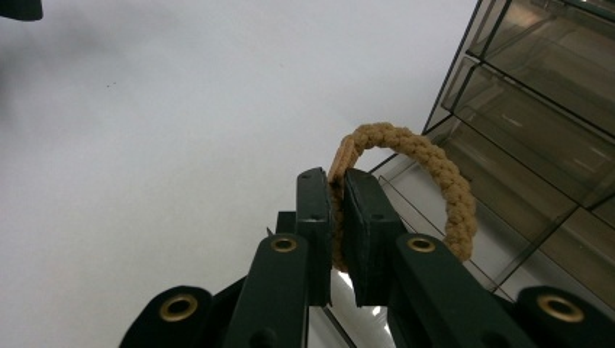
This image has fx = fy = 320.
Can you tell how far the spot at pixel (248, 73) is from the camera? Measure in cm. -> Somewhere near 24.8 centimetres.
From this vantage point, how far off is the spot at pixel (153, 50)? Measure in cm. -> Maybe 27.0 centimetres.
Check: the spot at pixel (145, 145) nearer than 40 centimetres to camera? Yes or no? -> Yes.
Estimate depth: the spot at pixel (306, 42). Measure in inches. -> 10.6 inches or so.
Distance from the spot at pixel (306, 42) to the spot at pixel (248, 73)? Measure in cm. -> It comes to 5.9 centimetres.
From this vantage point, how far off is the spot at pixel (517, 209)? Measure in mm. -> It's roughly 173 millimetres from the lens.
